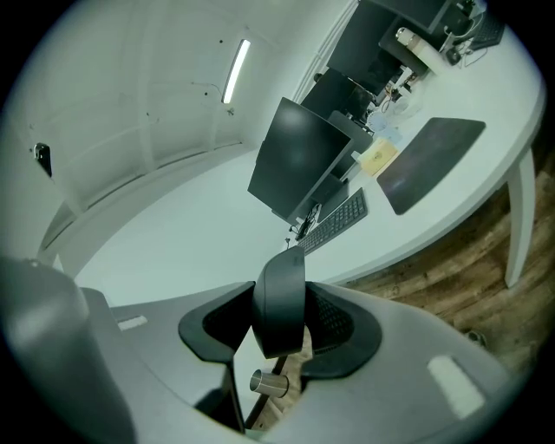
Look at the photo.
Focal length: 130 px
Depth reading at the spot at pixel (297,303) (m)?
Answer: approximately 0.079 metres
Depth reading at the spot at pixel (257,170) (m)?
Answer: approximately 0.655 metres
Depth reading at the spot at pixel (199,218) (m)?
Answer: approximately 1.709 metres
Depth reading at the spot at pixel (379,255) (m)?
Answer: approximately 0.203 metres
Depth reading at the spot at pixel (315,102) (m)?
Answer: approximately 0.627 metres
